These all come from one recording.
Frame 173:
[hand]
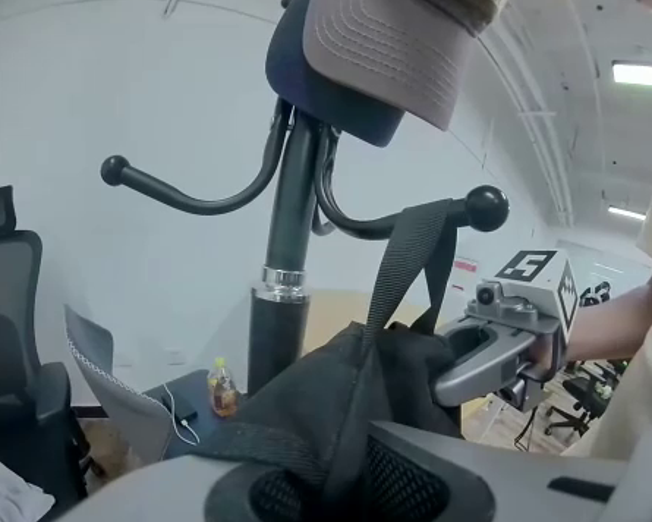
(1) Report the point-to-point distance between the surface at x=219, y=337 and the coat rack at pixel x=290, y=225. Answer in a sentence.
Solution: The vector from the surface at x=219, y=337 to the coat rack at pixel x=290, y=225 has a length of 44.5 inches.
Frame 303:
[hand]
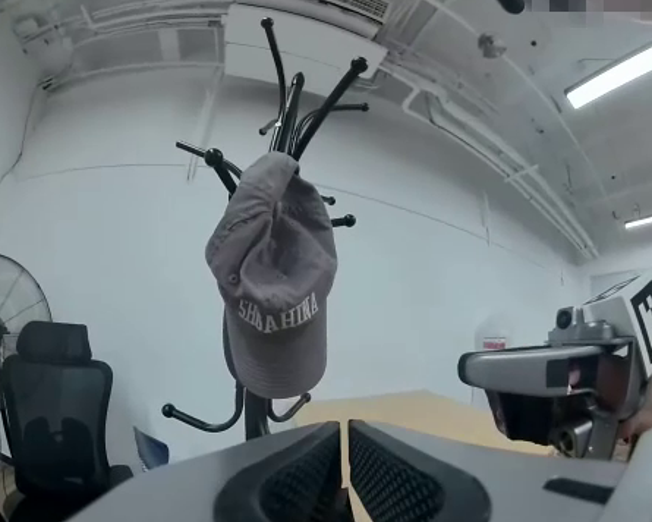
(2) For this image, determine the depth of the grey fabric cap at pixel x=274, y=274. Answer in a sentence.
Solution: The camera sees the grey fabric cap at pixel x=274, y=274 at a depth of 8.2 inches.
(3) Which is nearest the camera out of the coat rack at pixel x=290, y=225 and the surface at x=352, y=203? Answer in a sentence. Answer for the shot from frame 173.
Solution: The coat rack at pixel x=290, y=225 and the surface at x=352, y=203 differ in depth, and the closer of them is the coat rack at pixel x=290, y=225.
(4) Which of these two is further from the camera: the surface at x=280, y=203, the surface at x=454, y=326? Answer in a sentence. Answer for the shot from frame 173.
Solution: Seen from the camera, of the surface at x=280, y=203 and the surface at x=454, y=326 the further one is the surface at x=454, y=326.
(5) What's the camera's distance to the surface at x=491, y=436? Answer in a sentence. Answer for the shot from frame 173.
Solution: The distance between the lens and the surface at x=491, y=436 is 38.5 inches.
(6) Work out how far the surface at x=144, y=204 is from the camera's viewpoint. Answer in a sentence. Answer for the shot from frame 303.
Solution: Judging by eye, the surface at x=144, y=204 is 46.2 inches from the camera.
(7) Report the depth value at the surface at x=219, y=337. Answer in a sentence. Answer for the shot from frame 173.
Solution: The depth of the surface at x=219, y=337 is 41.8 inches.
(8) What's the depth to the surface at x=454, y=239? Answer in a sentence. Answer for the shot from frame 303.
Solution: The distance from the camera to the surface at x=454, y=239 is 73.4 inches.
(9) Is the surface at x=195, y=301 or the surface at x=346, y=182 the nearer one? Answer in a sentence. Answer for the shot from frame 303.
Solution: Of the surface at x=195, y=301 and the surface at x=346, y=182, the shallower in depth is the surface at x=195, y=301.
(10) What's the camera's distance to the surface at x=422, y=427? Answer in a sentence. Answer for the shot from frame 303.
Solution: The z-distance from the camera to the surface at x=422, y=427 is 30.2 inches.
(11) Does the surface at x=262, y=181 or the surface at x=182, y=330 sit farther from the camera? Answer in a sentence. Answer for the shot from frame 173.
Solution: Of the surface at x=262, y=181 and the surface at x=182, y=330, the one sitting further away is the surface at x=182, y=330.
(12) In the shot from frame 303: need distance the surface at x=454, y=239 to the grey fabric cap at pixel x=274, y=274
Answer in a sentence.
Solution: The surface at x=454, y=239 and the grey fabric cap at pixel x=274, y=274 sit about 81.5 inches from each other.
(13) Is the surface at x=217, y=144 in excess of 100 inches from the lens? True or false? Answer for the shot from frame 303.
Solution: false
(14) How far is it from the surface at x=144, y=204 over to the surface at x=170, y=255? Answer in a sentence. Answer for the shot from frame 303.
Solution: In the real scene, the surface at x=144, y=204 and the surface at x=170, y=255 are separated by 15.5 inches, point to point.
